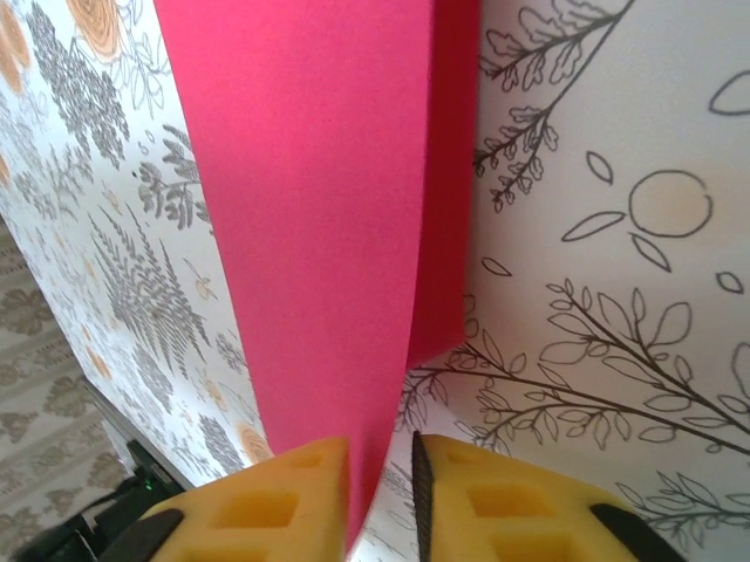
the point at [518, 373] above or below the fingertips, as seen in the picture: above
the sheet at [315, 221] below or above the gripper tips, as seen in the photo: above
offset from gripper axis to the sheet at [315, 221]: left by 1.4cm and up by 4.2cm
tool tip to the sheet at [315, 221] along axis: 2.4cm
